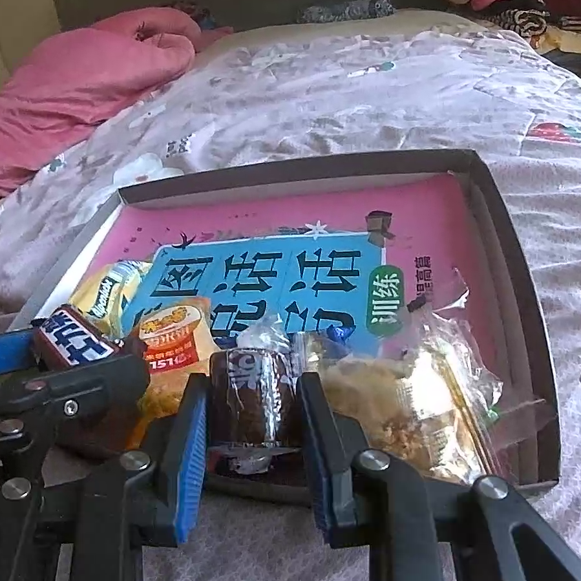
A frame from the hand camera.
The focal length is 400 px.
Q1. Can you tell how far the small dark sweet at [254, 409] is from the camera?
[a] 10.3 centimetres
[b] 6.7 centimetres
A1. a

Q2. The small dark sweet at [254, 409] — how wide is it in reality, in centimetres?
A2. 2.5 centimetres

